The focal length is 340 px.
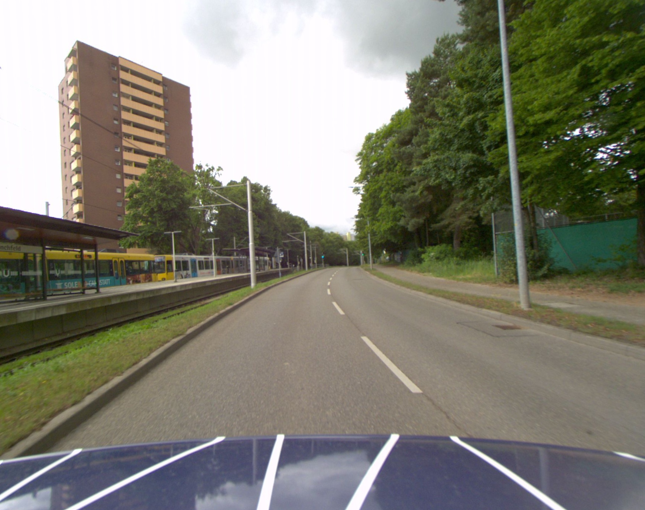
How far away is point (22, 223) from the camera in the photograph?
10.5 metres

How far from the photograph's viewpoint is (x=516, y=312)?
9.02 m

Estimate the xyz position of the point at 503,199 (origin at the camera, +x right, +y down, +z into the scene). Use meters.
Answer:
(6.15, -1.91, 12.78)

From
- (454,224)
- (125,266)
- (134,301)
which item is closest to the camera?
(134,301)

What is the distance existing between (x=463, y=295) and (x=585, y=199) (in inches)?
178

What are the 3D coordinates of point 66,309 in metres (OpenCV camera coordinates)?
(-8.45, 1.77, 10.06)

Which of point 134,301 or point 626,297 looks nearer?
point 626,297

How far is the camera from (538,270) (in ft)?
44.5

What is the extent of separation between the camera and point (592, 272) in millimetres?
14104

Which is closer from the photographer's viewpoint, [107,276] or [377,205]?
[107,276]

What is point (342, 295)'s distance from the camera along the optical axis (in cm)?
1547

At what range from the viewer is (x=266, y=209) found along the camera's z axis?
77.7 meters

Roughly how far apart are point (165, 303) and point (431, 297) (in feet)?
45.9

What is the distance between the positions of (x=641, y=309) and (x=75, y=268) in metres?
24.5

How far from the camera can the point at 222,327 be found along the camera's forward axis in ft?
28.6

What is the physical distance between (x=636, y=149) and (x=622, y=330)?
4.57m

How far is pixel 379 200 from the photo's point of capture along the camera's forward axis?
36692 mm

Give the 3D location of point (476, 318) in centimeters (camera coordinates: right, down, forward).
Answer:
(392, 169, 944)

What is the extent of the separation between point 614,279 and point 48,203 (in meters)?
30.1

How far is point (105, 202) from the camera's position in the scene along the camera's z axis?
196 feet

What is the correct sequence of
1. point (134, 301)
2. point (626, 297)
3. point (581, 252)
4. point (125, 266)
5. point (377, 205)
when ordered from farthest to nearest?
point (377, 205), point (125, 266), point (581, 252), point (134, 301), point (626, 297)

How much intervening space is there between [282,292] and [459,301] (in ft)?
31.0
